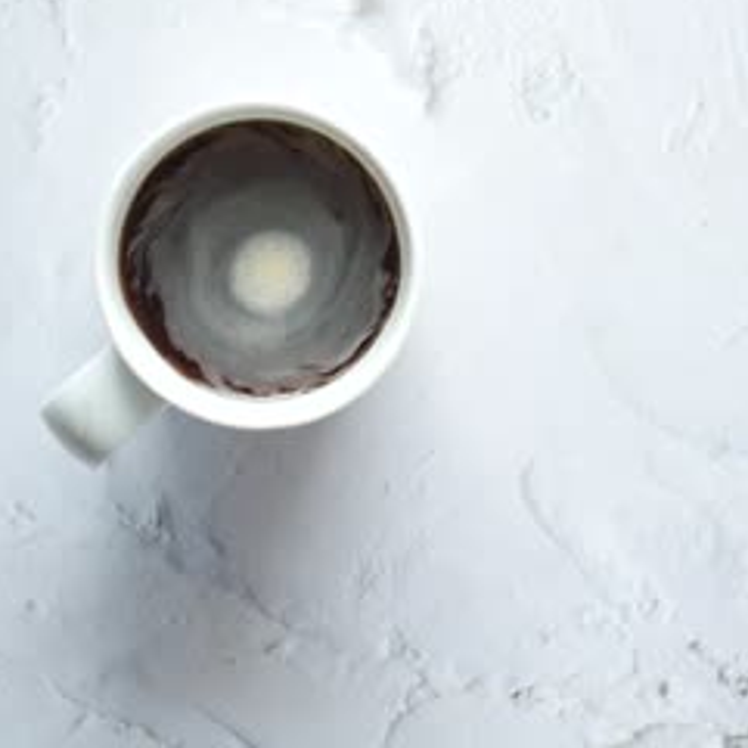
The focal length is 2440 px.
Based on the photo, the length of the white mug is estimated at four inches.
In reality, the dark coffee is three inches wide.
A grasp on the white mug requires a jaw opening of about three inches.
